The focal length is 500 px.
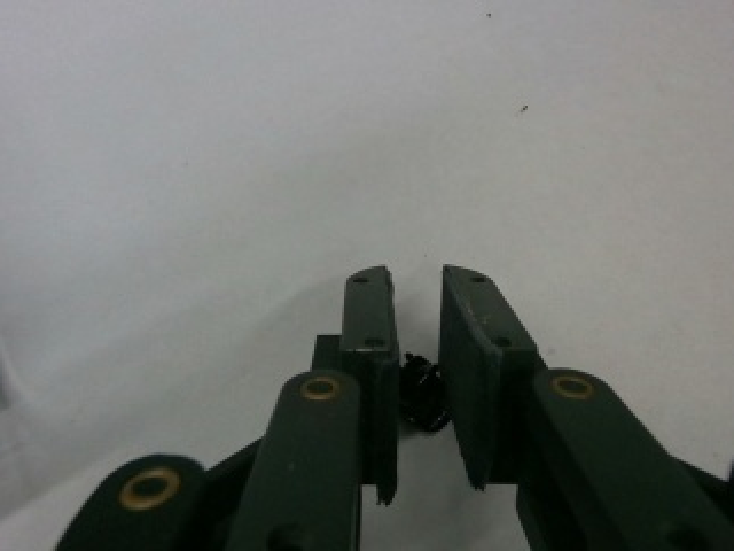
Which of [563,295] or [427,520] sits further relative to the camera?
[563,295]

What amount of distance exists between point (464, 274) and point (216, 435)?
0.205 ft

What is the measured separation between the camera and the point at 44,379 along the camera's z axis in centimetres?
11.1

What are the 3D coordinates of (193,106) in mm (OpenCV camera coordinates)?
(-51, -50, 146)

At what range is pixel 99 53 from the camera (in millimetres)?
155

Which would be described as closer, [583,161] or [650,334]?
[650,334]

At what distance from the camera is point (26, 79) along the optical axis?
0.15 m

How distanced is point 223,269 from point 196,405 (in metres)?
0.03

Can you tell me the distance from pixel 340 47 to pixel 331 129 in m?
0.04

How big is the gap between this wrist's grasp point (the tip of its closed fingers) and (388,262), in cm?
1.7

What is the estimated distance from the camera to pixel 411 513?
0.10 m

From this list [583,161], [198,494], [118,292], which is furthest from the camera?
[583,161]

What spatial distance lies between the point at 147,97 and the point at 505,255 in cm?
11.3

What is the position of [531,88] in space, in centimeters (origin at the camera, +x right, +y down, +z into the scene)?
(5.1, -5.8, 15.2)

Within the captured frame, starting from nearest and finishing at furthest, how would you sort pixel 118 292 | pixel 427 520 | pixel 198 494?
1. pixel 198 494
2. pixel 427 520
3. pixel 118 292

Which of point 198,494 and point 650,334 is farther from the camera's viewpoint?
point 650,334

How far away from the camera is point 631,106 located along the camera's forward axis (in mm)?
150

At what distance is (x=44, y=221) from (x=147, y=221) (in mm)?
27

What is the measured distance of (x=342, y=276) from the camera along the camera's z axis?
0.12 m

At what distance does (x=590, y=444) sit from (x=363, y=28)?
0.15 m

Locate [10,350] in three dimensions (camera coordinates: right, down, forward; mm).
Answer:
(-82, 17, 114)

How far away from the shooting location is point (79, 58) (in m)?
0.15

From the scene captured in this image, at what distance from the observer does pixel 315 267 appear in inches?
4.88

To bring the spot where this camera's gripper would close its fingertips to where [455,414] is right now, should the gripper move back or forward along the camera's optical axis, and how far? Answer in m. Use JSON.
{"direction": "back", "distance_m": 0.026}

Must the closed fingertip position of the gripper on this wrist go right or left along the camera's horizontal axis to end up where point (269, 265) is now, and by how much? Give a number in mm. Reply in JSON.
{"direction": "left", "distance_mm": 36}

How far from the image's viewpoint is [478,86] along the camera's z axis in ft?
0.50

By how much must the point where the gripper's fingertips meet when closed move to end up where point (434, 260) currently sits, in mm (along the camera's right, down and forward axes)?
(5, -10, 13)
